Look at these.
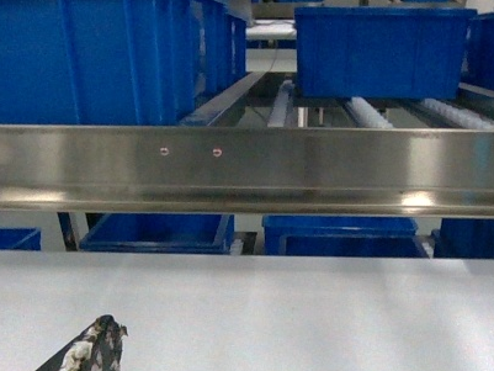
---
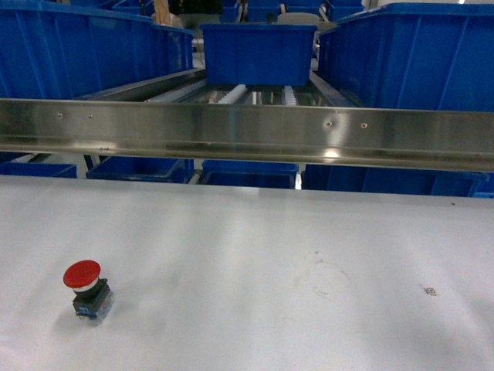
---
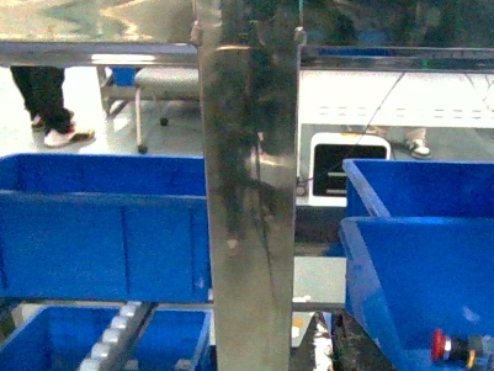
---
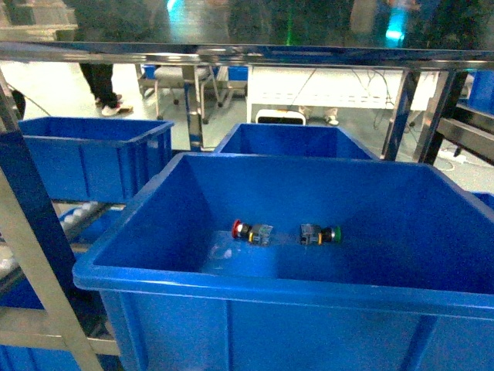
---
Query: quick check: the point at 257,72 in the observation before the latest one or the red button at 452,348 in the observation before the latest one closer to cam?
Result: the point at 257,72 in the observation before the latest one
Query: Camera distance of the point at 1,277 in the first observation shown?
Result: approx. 61.7 centimeters
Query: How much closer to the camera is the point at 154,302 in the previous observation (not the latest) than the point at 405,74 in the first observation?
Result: 23.0 centimeters
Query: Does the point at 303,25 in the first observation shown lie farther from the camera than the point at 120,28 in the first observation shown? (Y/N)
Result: Y
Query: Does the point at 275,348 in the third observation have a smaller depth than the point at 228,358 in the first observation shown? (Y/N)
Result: Y
